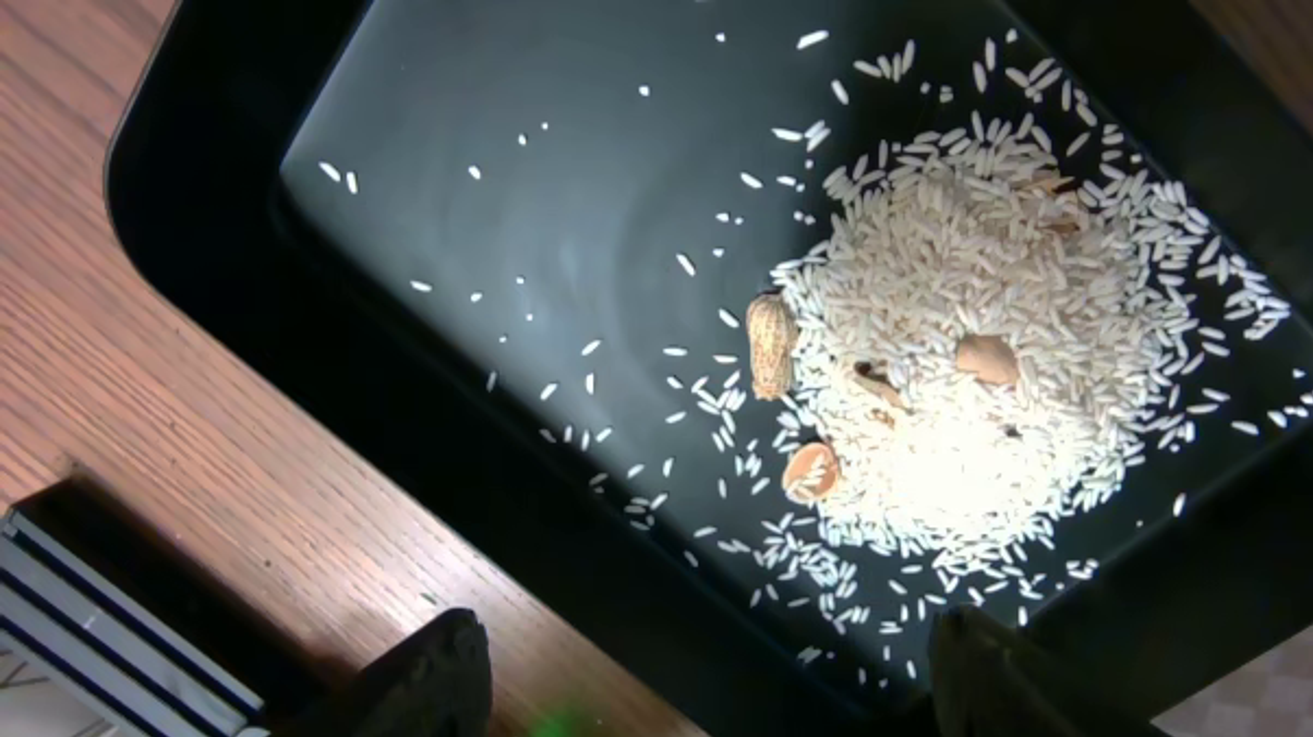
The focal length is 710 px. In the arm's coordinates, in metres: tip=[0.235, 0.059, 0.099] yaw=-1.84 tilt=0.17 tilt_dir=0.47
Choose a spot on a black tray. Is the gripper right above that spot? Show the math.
Black tray: pixel (439, 175)
Going straight down, the gripper lands at: (746, 391)
Gap right in the image: about -0.084 m
Gap up in the image: about 0.057 m
Image right, in the arm's axes = (cos(yaw), sin(yaw)) = (cos(-1.84), sin(-1.84)) = (-0.266, -0.964)
Image up, in the arm's axes = (-sin(yaw), cos(yaw)) = (0.964, -0.266)
Move = gap right * image right + gap up * image up = -0.084 * (-0.266, -0.964) + 0.057 * (0.964, -0.266) = (0.077, 0.066) m
Goal = tip + move = (0.235, 0.059) + (0.077, 0.066) = (0.312, 0.125) m
Length of the move = sqrt(0.077^2 + 0.066^2) = 0.101 m
Lined up (within 0.02 m)? 0.101 >= 0.02, so no
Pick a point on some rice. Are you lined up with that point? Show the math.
Rice: pixel (928, 273)
Going straight down, the gripper lands at: (746, 391)
Gap right in the image: about 0.044 m
Gap up in the image: about 0.036 m
Image right, in the arm's axes = (cos(yaw), sin(yaw)) = (cos(-1.84), sin(-1.84)) = (-0.266, -0.964)
Image up, in the arm's axes = (-sin(yaw), cos(yaw)) = (0.964, -0.266)
Move = gap right * image right + gap up * image up = 0.044 * (-0.266, -0.964) + 0.036 * (0.964, -0.266) = (0.023, -0.052) m
Goal = tip + move = (0.235, 0.059) + (0.023, -0.052) = (0.258, 0.007) m
Length of the move = sqrt(0.023^2 + (-0.052)^2) = 0.057 m
Lined up (within 0.02 m)? 0.057 >= 0.02, so no
